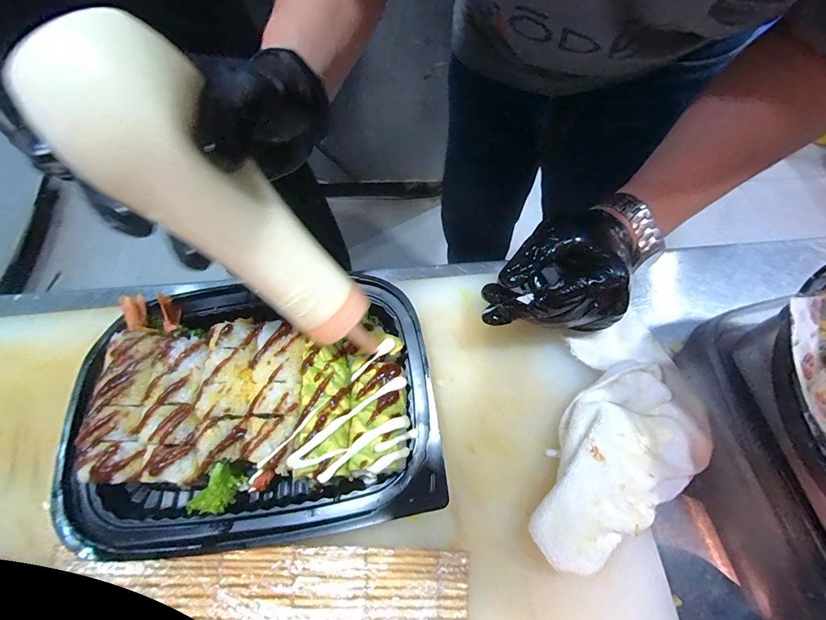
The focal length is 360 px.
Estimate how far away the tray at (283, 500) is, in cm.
25.7
